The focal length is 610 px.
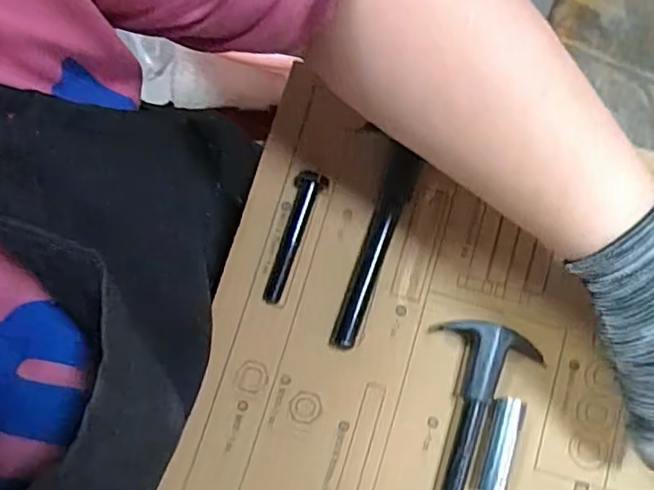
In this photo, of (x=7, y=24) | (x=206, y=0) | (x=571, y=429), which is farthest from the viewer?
(x=571, y=429)

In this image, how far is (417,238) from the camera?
0.348 m

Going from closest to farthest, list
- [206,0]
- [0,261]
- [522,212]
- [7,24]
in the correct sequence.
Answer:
[7,24] < [0,261] < [206,0] < [522,212]

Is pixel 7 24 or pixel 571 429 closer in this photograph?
pixel 7 24

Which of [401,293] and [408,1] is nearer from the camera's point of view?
[408,1]

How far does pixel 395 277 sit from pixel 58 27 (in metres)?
0.206

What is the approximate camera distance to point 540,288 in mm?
338

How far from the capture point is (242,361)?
1.101ft

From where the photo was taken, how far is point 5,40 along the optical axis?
18.9 centimetres

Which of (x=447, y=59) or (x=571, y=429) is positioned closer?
(x=447, y=59)

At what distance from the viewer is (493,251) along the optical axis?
0.343 meters

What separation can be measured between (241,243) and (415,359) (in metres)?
0.117

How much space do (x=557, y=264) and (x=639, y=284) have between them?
0.099 meters

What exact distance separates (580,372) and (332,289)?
0.471ft

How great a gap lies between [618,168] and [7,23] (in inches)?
8.80

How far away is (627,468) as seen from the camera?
306mm

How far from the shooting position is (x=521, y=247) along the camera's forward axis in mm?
344

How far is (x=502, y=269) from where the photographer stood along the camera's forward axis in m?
0.341

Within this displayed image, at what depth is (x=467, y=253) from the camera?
34.4cm

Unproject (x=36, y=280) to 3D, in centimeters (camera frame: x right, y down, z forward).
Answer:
(-10.1, 1.3, 22.1)

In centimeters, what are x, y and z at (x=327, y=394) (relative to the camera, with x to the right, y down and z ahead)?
(0.0, 8.1, 32.8)

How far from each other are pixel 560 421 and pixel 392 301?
11.1cm

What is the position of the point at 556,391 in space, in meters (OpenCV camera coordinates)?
(0.124, 0.079, 0.321)
